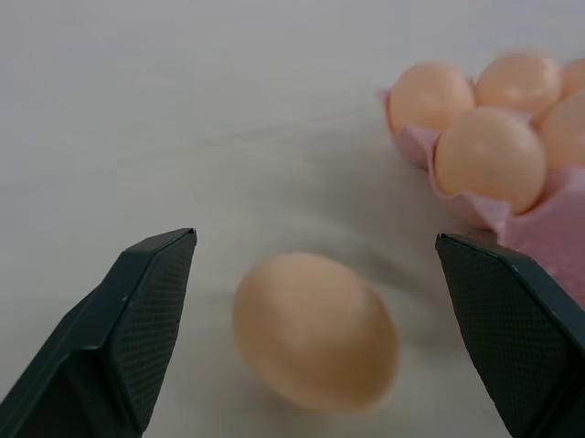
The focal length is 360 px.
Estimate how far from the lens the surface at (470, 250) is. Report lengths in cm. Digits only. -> 8.6
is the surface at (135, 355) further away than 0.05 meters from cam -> Yes
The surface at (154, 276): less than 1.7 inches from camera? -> No
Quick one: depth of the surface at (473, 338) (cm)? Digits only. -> 8.2
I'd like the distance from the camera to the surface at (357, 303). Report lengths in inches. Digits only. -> 3.8
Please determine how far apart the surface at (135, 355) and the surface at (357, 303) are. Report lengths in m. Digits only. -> 0.057
